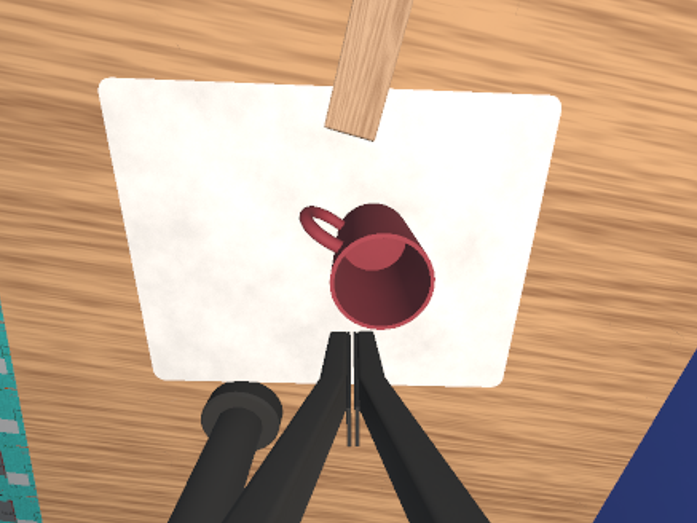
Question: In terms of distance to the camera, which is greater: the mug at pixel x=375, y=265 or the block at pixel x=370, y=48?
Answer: The mug is farther.

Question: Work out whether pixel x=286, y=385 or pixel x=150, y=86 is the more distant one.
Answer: That's pixel x=286, y=385.

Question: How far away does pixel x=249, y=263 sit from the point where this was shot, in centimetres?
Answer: Somewhere near 32.4 cm.

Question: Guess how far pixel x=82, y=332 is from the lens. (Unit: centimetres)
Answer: Depth: 35.8 cm.

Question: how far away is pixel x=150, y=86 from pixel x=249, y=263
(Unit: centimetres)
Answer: Somewhere around 17.6 cm.

